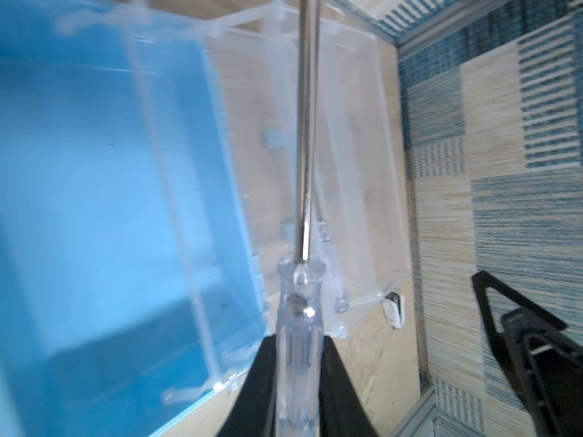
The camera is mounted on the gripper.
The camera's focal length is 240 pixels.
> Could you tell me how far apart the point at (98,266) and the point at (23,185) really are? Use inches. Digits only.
2.9
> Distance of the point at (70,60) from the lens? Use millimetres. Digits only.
193
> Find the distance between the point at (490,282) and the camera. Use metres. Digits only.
0.239
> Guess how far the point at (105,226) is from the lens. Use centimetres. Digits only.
21.1
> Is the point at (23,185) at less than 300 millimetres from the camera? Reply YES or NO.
YES
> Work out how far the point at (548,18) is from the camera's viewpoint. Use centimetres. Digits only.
36.5
